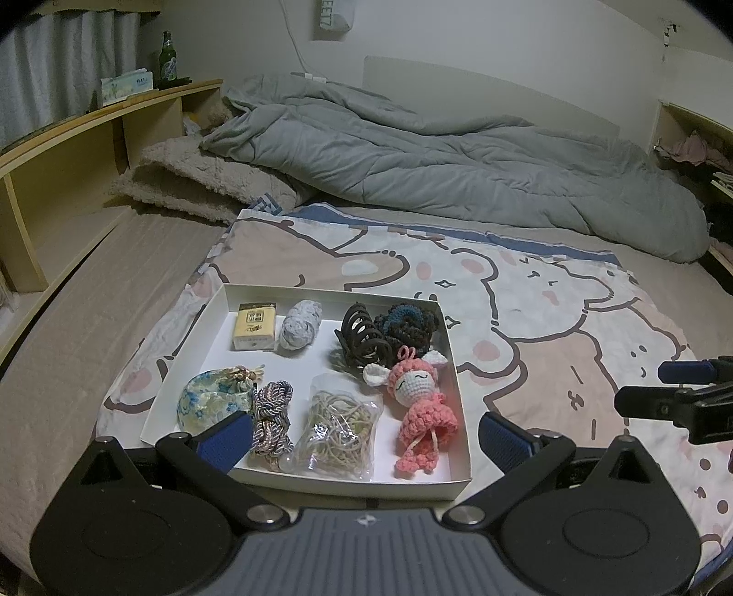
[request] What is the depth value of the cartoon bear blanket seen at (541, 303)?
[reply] Approximately 57.1 centimetres.
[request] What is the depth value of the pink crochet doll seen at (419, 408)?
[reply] Approximately 34.2 centimetres.
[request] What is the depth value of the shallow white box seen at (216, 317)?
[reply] Approximately 44.5 centimetres.
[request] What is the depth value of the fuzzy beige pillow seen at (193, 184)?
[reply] Approximately 68.3 centimetres.
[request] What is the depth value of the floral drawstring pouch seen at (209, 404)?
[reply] Approximately 33.0 centimetres.
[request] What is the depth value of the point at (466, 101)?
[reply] Approximately 104.2 centimetres.
